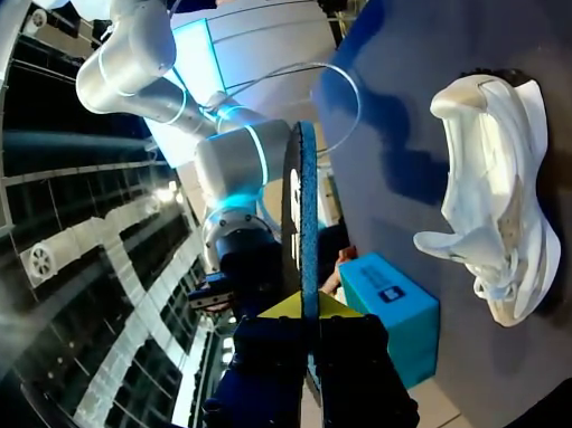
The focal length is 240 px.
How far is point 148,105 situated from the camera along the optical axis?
386mm

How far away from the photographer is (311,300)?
0.09m

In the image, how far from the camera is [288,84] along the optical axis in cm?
194.6

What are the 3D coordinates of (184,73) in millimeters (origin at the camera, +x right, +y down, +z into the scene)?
(-715, -926, 1283)

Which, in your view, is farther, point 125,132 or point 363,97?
point 125,132

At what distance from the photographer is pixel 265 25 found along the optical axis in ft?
5.63

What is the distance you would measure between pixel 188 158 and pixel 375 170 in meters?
1.60

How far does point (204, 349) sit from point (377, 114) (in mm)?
6382

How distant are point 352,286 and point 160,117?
2.109 feet

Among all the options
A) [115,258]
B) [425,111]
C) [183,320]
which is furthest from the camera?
[183,320]

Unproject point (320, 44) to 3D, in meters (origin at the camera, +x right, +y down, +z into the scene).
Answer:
(0.289, -1.622, 1.822)

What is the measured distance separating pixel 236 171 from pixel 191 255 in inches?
246.48

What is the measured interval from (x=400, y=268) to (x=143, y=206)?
212.99 inches

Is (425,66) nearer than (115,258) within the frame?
Yes

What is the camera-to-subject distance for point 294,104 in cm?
202.6

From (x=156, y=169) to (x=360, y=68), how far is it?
603.3 cm

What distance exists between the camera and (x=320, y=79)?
0.76 m

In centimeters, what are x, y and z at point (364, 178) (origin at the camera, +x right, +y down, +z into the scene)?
(23.1, -10.6, 67.0)

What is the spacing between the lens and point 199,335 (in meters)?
5.20

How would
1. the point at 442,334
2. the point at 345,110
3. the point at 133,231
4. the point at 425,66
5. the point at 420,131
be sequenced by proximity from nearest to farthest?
the point at 425,66
the point at 420,131
the point at 442,334
the point at 345,110
the point at 133,231

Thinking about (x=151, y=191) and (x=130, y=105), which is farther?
(x=151, y=191)

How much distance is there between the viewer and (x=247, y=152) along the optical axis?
33.2 centimetres

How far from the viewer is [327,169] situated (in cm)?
188.9
